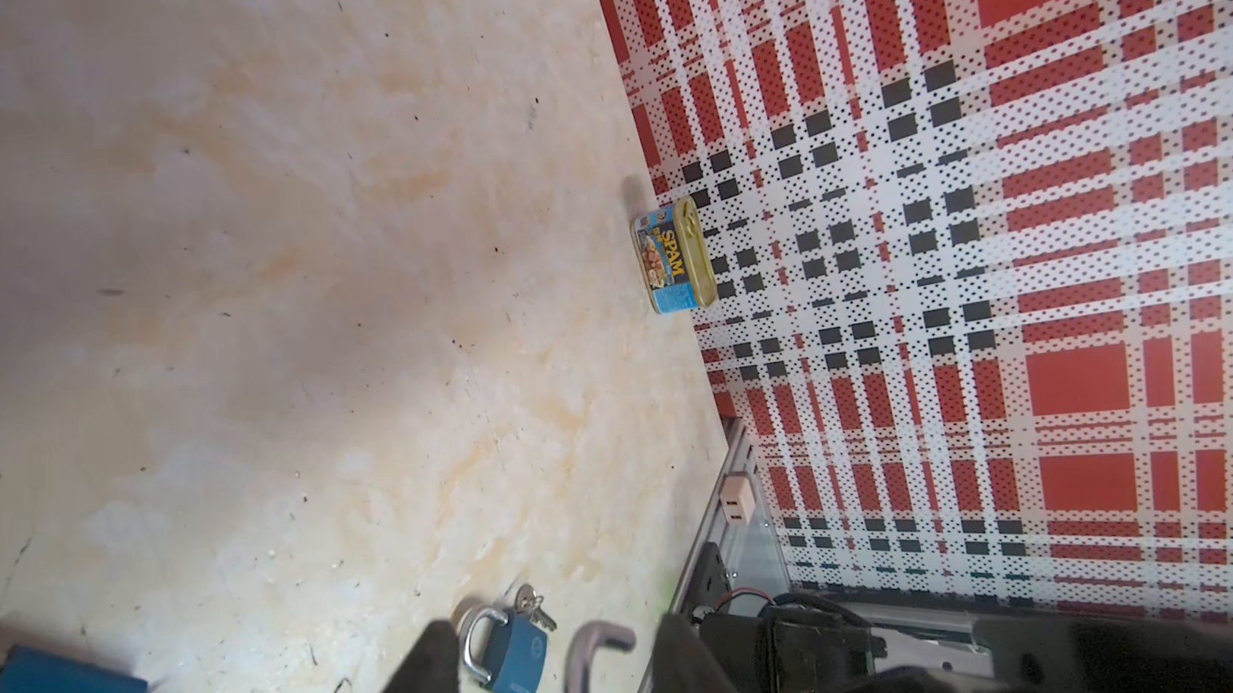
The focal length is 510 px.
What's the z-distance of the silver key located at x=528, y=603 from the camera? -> approximately 305 millimetres
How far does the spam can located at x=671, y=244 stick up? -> approximately 48 millimetres
